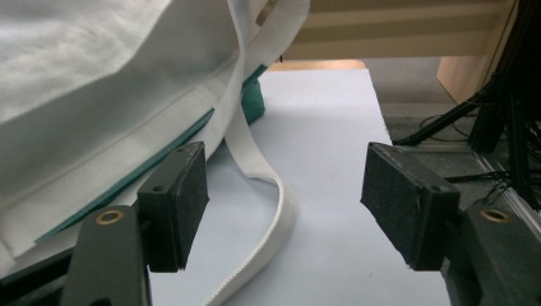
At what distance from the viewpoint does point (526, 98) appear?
1.061m

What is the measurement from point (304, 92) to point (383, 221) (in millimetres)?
274

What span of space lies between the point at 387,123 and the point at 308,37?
646mm

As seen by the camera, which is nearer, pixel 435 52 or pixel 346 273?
pixel 346 273

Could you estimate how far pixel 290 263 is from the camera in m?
0.156

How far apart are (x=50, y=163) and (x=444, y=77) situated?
2.184m

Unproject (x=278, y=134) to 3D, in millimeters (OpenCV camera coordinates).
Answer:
(9, -18, 271)

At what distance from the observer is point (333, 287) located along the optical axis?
0.466ft

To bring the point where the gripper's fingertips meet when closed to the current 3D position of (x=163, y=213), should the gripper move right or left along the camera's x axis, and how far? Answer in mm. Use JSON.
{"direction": "left", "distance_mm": 35}

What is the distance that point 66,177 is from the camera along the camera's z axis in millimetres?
177

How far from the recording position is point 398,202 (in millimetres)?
82

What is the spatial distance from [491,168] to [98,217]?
1.486m

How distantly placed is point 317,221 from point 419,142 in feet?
4.541

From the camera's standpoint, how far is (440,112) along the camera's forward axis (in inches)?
62.60

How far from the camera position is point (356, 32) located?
1.425 m

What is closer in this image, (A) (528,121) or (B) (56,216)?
(B) (56,216)

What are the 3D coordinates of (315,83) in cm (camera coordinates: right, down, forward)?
(6.1, -9.1, 36.5)

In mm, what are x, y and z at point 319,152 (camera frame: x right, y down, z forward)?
(43, 0, 241)

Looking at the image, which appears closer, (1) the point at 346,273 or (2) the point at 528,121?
(1) the point at 346,273

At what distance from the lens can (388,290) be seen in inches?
5.42

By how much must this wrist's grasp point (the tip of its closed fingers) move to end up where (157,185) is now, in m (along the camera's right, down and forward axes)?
(-0.038, 0.002, -0.040)

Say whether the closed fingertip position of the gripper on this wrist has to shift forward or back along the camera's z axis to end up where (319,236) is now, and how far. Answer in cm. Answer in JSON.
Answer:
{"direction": "forward", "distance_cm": 5.7}

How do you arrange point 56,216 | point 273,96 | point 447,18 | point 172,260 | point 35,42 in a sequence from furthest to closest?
point 447,18, point 273,96, point 56,216, point 35,42, point 172,260

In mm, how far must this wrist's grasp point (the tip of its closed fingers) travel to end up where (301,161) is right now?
122

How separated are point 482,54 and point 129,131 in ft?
5.708

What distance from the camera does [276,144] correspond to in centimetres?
25.8

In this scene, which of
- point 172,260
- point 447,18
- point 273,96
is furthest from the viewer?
point 447,18
